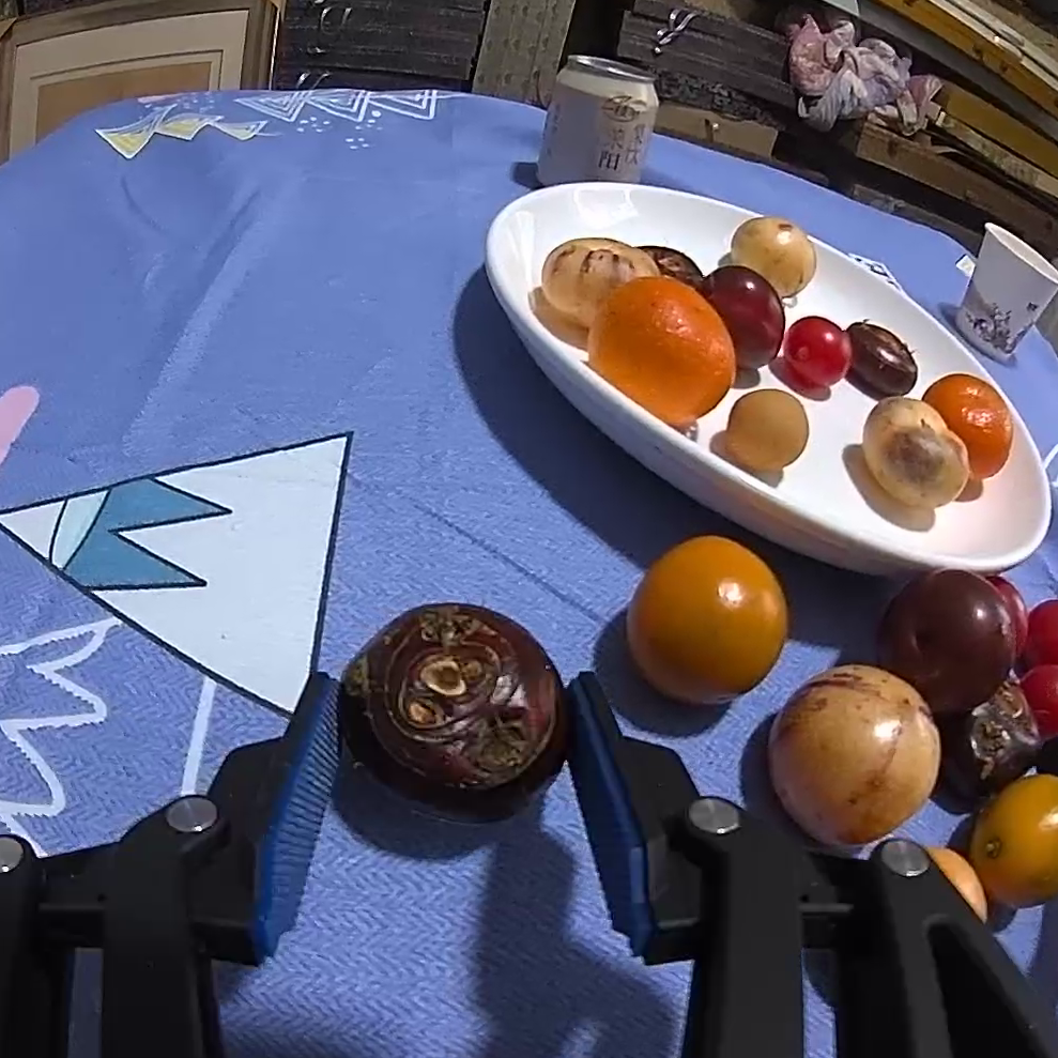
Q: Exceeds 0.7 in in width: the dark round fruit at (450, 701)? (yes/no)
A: Yes.
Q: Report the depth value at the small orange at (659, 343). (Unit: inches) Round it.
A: Depth: 7 in.
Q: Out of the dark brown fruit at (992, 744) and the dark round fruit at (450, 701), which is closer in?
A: The dark round fruit sits closer.
